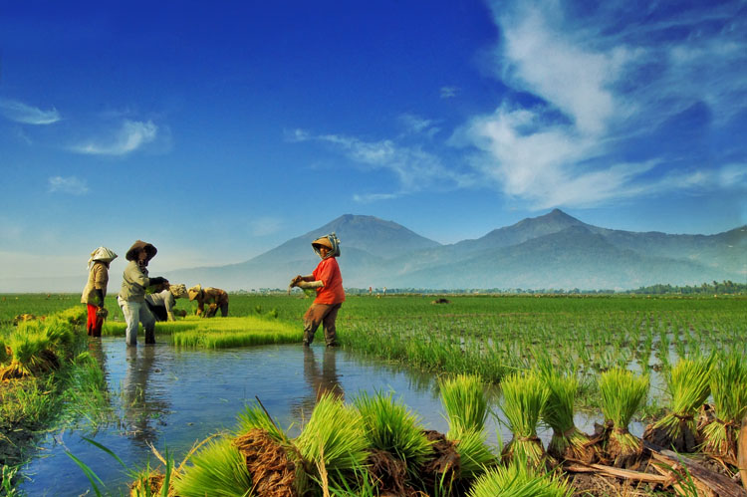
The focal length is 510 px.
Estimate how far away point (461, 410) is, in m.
2.627
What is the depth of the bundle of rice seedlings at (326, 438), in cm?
182.0
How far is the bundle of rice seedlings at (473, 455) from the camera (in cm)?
233.0
